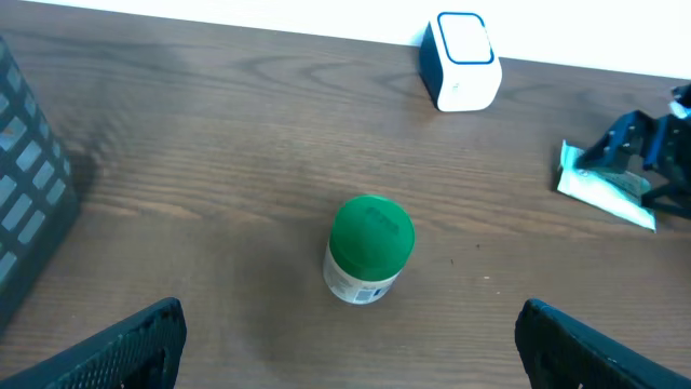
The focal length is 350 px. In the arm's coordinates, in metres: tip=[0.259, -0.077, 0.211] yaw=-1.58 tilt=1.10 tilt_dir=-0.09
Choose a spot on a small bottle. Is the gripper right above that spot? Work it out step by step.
Small bottle: at (369, 249)
Going straight down, the gripper lands: below the image
Offset right in the image ≈ 0.037 m
Offset up in the image ≈ 0.094 m
Image right, in the arm's axes = (cos(yaw), sin(yaw)) = (cos(-1.58), sin(-1.58)) = (-0.009, -1.000)
Image up, in the arm's axes = (-sin(yaw), cos(yaw)) = (1.000, -0.009)
Move = offset right · image right + offset up · image up = 0.037 · (-0.009, -1.000) + 0.094 · (1.000, -0.009) = (0.094, -0.038) m
Goal = tip + move = (0.259, -0.077) + (0.094, -0.038) = (0.353, -0.115) m
Distance to move = √(0.094² + (-0.038)²) = 0.101 m
Lined up (within 0.02 m)? 0.101 ≥ 0.02, so no
